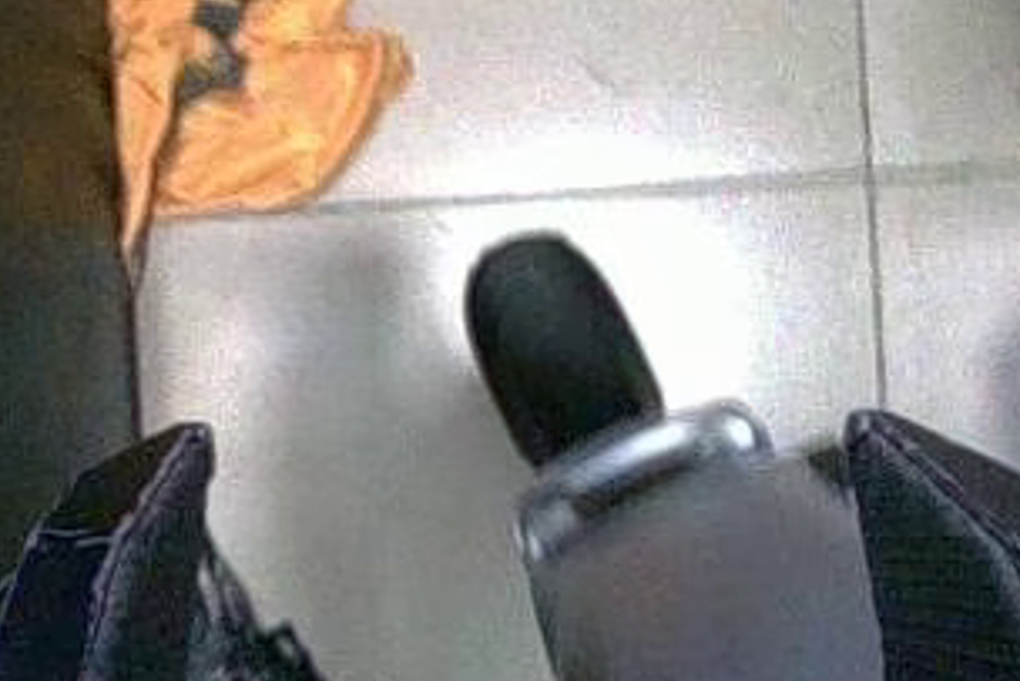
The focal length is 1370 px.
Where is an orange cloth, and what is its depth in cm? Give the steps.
Location: (253, 92)
Edge pixels: (116, 63), (401, 48)
Size in pixels = sqrt((401 - 116)**2 + (63 - 48)**2) = 285 px
Real size ~ 13.0 cm
Depth = focal length * real size / size in pixels = 1370 * 13.0 / 285 = 62.5 cm
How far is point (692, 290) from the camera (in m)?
0.63
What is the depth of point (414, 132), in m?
0.64
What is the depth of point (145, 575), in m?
0.09
